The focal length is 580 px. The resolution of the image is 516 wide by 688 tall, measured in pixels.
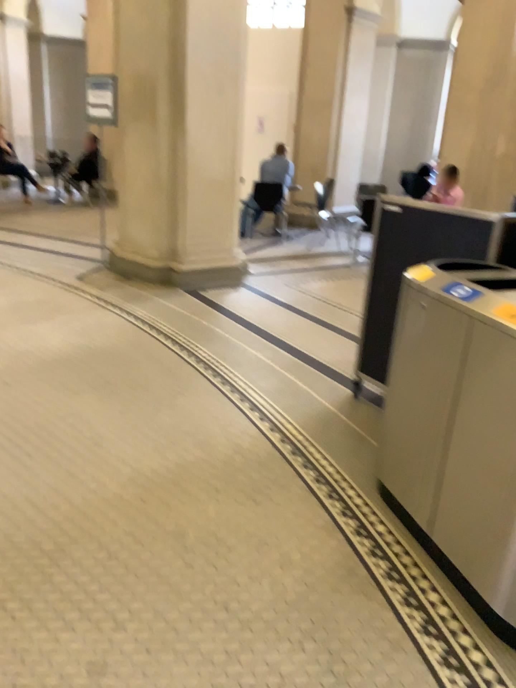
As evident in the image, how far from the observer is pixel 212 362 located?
3.87 metres

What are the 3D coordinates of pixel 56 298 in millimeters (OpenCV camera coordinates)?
(-1737, -374, 4949)

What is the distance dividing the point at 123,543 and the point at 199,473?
552mm

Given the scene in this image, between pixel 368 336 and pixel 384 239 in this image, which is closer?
pixel 384 239

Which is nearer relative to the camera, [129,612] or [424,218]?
[129,612]

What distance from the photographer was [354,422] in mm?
3221

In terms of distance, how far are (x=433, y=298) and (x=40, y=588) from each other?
166 centimetres

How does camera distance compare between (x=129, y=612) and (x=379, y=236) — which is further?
(x=379, y=236)

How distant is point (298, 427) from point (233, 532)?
0.95 meters

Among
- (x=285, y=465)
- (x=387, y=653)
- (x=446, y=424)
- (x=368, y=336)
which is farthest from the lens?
(x=368, y=336)

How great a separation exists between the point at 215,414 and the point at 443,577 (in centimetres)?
152

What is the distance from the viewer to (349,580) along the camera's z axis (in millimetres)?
2059

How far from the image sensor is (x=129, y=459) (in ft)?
8.89

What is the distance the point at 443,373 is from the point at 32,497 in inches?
67.2

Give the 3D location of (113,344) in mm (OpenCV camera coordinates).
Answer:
(-1029, 14, 4066)

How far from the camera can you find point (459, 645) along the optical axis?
1.82 meters

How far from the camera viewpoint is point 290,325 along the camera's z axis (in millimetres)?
4660

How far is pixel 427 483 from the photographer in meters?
2.16

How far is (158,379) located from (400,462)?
1.73m

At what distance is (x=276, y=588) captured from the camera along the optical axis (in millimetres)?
2000

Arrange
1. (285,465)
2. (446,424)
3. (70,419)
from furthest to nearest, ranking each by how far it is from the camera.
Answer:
(70,419) > (285,465) > (446,424)

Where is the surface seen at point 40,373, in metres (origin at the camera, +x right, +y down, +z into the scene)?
(-1.33, 0.19, 3.50)

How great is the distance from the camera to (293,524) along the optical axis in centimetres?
234
